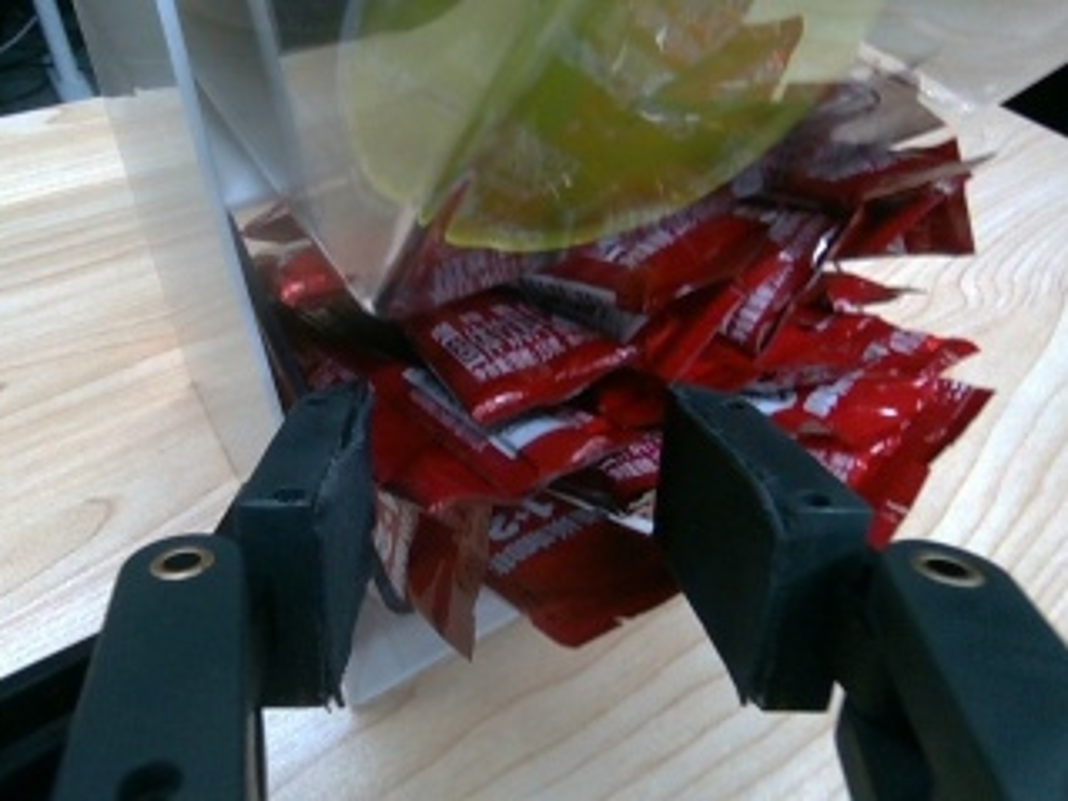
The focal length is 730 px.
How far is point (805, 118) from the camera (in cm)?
9.0
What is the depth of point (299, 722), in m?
0.179
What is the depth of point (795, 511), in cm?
6.9
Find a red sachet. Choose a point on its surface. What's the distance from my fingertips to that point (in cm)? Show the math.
Where the fingertips would meet: at (507, 447), depth ≈ 11.4 cm
Red sachet: at (580, 574), depth ≈ 10.0 cm
Forward = object depth − fingertip depth = 10.0 − 11.4 = -1.4 cm
Right of the fingertips ≈ 0.9 cm
Down from the fingertips ≈ 1.7 cm
Distance = √(forward² + right² + down²) = √((-1.4)² + 0.9² + 1.7²) = 2.4 cm
